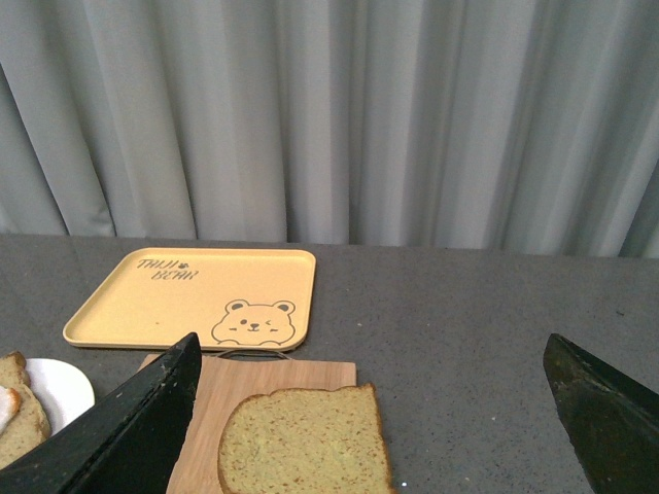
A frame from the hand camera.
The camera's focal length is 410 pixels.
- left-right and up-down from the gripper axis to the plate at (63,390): 0.280 meters left; 0.259 meters down.
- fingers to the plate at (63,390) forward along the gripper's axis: 0.210 meters.
